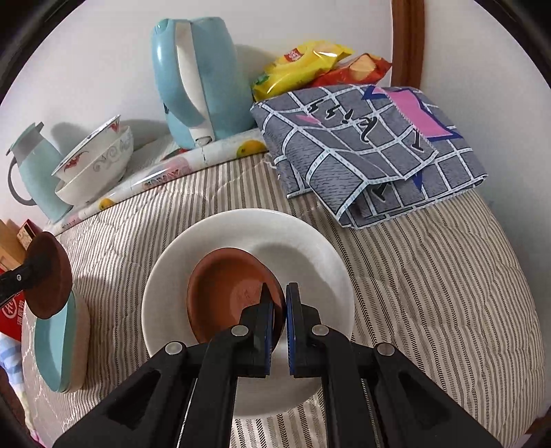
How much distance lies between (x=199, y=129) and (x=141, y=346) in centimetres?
26.7

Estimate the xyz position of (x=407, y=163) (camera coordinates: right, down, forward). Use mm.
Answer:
(137, -76, 187)

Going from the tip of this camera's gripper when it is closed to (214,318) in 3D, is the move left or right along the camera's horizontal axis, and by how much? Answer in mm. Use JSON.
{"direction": "left", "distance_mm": 39}

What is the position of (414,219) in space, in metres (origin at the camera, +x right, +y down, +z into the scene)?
(0.137, -0.016, 0.185)

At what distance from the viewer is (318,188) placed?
0.530ft

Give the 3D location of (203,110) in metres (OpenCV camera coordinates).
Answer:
(-0.099, -0.160, 0.227)

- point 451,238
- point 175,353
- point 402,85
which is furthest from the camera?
point 402,85

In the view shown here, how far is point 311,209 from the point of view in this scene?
207 mm

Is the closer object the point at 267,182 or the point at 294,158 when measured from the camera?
the point at 294,158

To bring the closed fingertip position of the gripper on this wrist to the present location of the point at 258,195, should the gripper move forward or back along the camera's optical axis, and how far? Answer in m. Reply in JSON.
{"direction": "forward", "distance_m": 0.096}

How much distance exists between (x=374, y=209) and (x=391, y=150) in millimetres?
77

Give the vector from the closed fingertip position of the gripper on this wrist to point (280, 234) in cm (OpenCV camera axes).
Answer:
(-0.1, -3.7, 0.3)

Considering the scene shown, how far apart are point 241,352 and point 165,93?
24.0 cm

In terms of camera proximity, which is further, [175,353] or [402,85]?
[402,85]

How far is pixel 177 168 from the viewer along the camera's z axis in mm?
248

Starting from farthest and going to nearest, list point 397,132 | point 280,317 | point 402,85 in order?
point 402,85, point 397,132, point 280,317

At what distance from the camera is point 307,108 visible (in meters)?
0.209

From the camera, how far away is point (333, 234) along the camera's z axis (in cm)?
18.7

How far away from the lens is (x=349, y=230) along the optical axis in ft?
0.615

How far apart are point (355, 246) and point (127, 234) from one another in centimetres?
26.7

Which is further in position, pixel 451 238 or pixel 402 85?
pixel 402 85

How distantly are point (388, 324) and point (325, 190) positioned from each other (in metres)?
0.114

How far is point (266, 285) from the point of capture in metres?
0.106

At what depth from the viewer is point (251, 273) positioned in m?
0.118

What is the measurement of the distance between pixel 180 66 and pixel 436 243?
1.118 ft

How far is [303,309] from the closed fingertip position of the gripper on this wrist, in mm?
39

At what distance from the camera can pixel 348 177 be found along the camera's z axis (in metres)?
0.145
